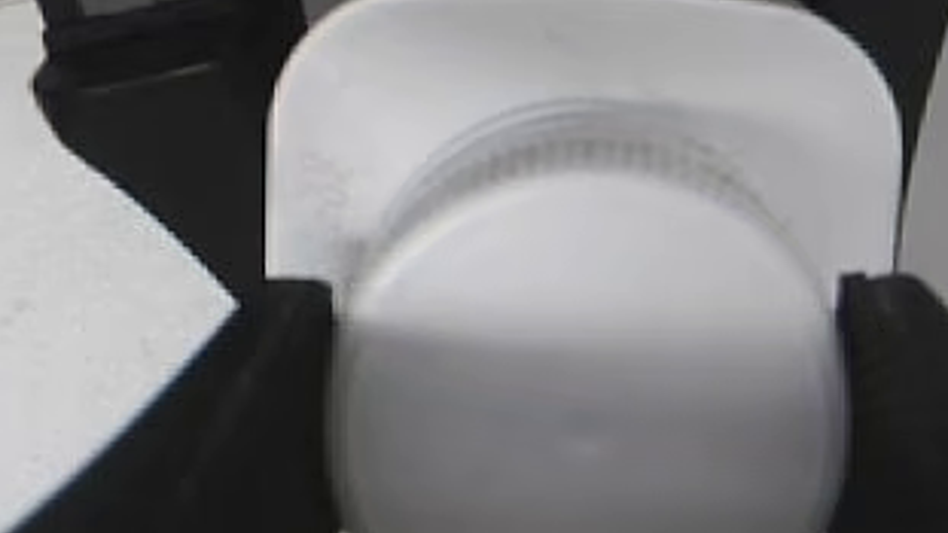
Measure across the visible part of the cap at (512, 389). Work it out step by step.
Physical size ≈ 3.5 cm
Opposite edges: (333, 389), (839, 389)
Size in the image = 839 - 333 = 506 px
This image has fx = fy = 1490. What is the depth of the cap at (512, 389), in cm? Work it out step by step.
Depth = focal length * physical size / size in the image = 1490 * 3.5 / 506 = 10.3 cm
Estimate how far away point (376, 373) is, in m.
0.10
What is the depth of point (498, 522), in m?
0.10
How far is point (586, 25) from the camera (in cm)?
12.8
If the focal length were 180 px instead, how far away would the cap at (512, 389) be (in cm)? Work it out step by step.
Depth = focal length * physical size / size in the image = 180 * 3.5 / 506 = 1.2 cm
